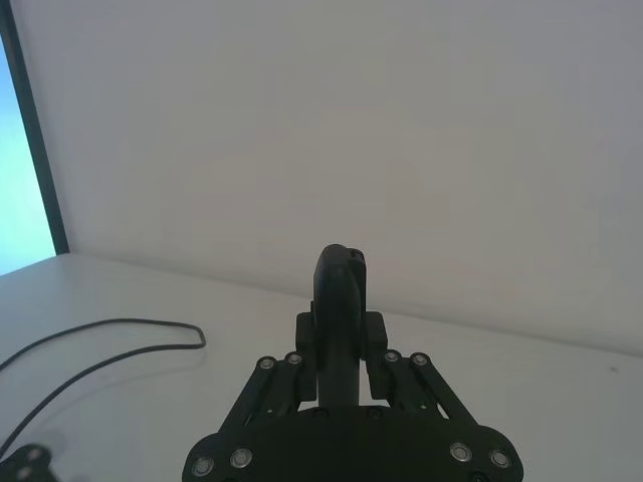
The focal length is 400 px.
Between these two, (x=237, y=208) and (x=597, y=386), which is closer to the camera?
(x=597, y=386)

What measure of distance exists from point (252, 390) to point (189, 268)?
603mm

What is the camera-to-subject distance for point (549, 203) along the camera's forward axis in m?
0.43

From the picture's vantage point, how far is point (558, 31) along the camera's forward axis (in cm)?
38.3

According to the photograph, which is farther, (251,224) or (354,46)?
(251,224)

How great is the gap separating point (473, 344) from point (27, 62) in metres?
0.85

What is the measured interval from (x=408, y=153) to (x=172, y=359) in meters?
0.35

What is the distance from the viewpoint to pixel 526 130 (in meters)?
0.42

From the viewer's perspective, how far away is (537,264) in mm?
462

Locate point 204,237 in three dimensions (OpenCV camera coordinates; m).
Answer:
(-0.192, -0.006, 0.658)

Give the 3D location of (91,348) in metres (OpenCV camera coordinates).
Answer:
(-0.252, 0.119, 0.434)

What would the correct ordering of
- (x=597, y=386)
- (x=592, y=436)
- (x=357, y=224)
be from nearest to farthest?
(x=592, y=436) < (x=597, y=386) < (x=357, y=224)

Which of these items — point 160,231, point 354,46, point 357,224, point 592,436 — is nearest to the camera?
point 592,436

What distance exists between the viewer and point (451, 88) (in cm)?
43.3

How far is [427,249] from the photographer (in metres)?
0.51

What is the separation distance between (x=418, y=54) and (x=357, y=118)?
0.10 m

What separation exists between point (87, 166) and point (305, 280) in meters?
0.47

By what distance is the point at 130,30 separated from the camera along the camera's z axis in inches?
22.71

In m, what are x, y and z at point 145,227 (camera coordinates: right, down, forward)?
(-0.315, -0.025, 0.713)

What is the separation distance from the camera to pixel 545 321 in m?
0.48

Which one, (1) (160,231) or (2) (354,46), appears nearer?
(2) (354,46)

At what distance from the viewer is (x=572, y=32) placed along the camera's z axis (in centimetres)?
37.9

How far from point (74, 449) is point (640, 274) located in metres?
0.57
